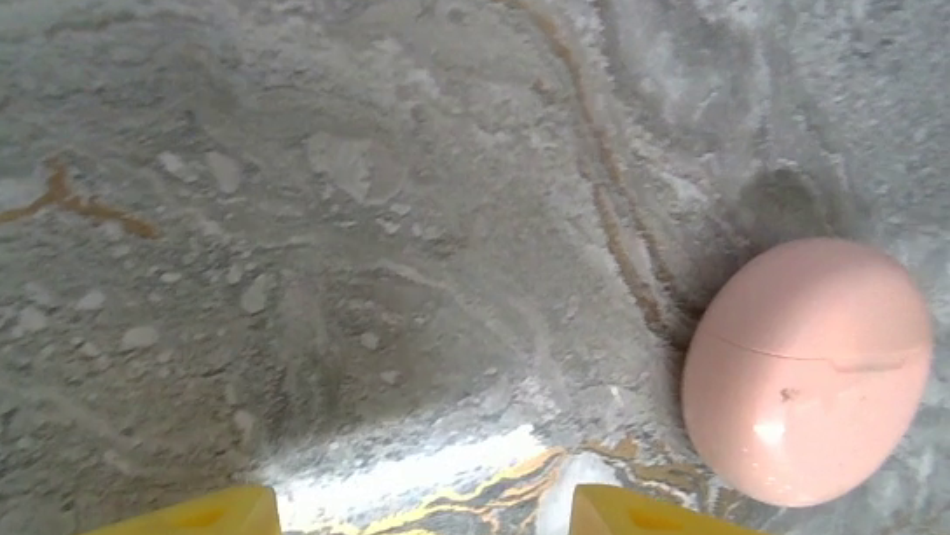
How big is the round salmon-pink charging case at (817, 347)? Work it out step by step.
Physical size ≈ 4.8 cm
Edges: (746, 491), (868, 247)
Apparent size = √((868 - 746)² + (491 - 247)²) = 273 px
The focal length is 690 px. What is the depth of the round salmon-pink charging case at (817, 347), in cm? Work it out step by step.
Distance = focal length × physical size / apparent size = 690 × 4.8 / 273 = 12.1 cm
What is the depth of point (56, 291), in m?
0.09
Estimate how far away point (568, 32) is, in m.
0.10
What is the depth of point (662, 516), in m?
0.08
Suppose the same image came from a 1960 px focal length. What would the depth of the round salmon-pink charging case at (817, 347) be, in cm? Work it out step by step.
Distance = focal length × physical size / apparent size = 1960 × 4.8 / 273 = 34.5 cm
